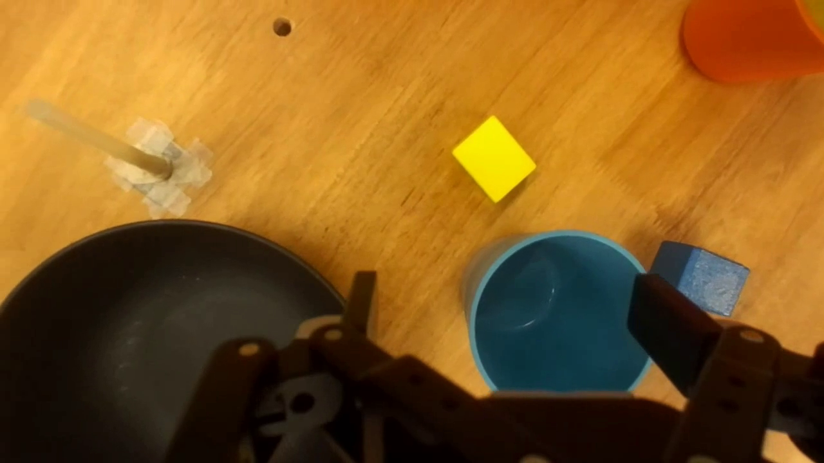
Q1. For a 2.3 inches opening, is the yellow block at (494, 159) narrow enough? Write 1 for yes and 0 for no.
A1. 1

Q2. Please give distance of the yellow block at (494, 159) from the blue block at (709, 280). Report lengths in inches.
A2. 5 inches.

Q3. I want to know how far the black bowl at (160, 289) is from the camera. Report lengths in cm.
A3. 25 centimeters.

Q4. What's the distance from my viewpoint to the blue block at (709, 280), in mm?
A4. 247 millimeters.

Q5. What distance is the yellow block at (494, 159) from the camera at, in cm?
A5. 24 centimeters.

